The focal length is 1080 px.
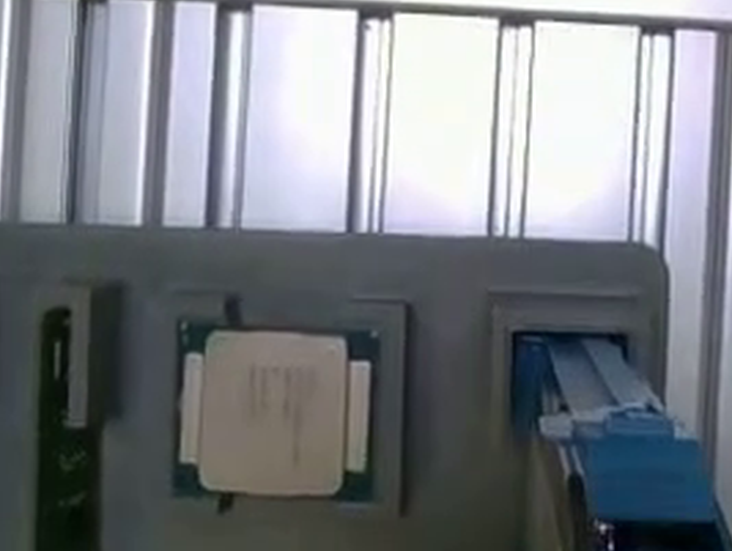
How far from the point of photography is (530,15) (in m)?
0.295

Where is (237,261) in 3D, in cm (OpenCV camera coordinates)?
(-3.4, -0.4, 30.3)

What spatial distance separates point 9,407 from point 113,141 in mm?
76

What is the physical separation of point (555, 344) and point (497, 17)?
0.098m

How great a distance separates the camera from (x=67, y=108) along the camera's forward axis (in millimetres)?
315

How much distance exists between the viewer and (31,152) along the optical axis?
1.039 feet

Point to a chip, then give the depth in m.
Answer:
(275, 418), 0.288 m

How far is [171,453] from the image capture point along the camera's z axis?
1.006 ft

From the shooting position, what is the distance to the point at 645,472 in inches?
5.67

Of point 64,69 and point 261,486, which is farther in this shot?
point 64,69

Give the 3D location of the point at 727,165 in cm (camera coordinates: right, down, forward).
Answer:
(10.1, -3.0, 29.0)

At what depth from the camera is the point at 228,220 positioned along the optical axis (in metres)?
0.311

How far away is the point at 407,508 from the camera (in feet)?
0.985

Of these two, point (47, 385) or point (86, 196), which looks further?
point (86, 196)

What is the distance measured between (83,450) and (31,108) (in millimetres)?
95

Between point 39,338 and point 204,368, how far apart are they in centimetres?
4.0

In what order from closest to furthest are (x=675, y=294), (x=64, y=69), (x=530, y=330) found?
(x=530, y=330) < (x=675, y=294) < (x=64, y=69)

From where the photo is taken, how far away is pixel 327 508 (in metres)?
0.303
